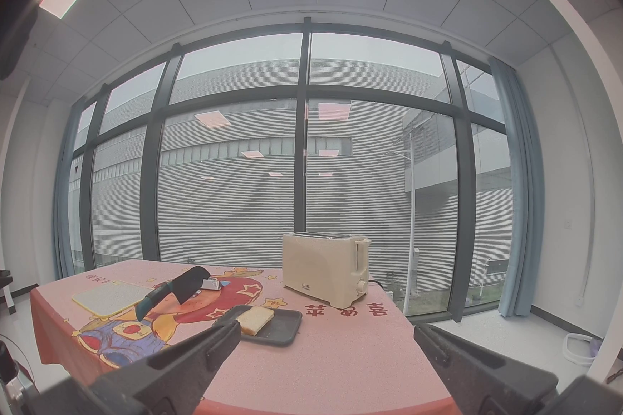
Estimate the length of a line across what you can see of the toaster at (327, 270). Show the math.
Real size ≈ 24.2 cm
Edges: (282, 268), (368, 272)
Apparent size = √((368 − 282)² + (272 − 268)²) = 86 px
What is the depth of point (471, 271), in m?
1.433
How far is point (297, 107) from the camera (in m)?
1.260
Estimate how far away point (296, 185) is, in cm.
131.6
